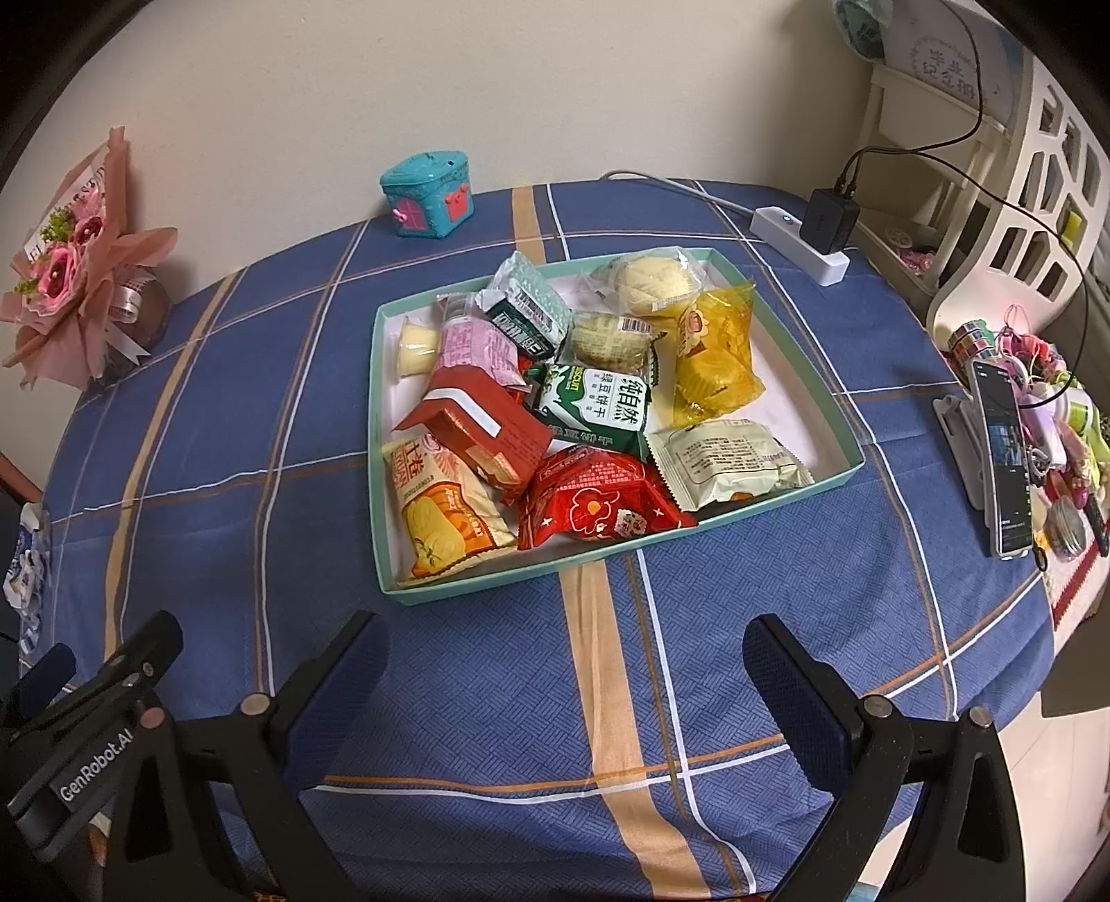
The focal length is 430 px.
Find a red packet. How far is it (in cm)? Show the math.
Position in the image: (468, 411)
Opposite edges: (426, 390), (537, 466)
Apparent size = sqrt((537 - 426)^2 + (466 - 390)^2) = 135 px
Actual size: about 7.1 cm
Depth = focal length * actual size / apparent size = 430 * 7.1 / 135 = 22.6 cm
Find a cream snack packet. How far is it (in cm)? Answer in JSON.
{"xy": [711, 461], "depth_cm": 21.7}
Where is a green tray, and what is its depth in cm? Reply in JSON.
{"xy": [784, 339], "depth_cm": 27.4}
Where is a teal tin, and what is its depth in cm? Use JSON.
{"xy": [429, 196], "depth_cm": 34.4}
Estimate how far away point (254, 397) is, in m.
0.303
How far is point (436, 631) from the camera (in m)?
0.214
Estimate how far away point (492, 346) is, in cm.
24.2
